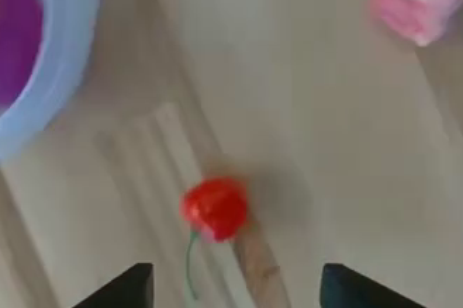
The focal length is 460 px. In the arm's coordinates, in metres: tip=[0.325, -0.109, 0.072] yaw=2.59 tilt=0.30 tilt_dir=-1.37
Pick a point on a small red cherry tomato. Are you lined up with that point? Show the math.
Small red cherry tomato: at (216, 201)
Spot straight below the gripper: (271, 229)
Error right in the picture ≈ -0.020 m
Error up in the picture ≈ 0.013 m
Picture right, in the arm's axes = (cos(yaw), sin(yaw)) = (cos(2.59), sin(2.59)) = (-0.852, 0.524)
Picture up, in the arm's axes = (-sin(yaw), cos(yaw)) = (-0.524, -0.852)
Move = error right × picture right + error up × picture up = -0.020 × (-0.852, 0.524) + 0.013 × (-0.524, -0.852) = (0.010, -0.022) m
Goal = tip + move = (0.325, -0.109) + (0.010, -0.022) = (0.335, -0.131) m
Length of the move = √(0.010² + (-0.022)²) = 0.024 m
Lined up (within 0.02 m)? 0.024 ≥ 0.02, so no
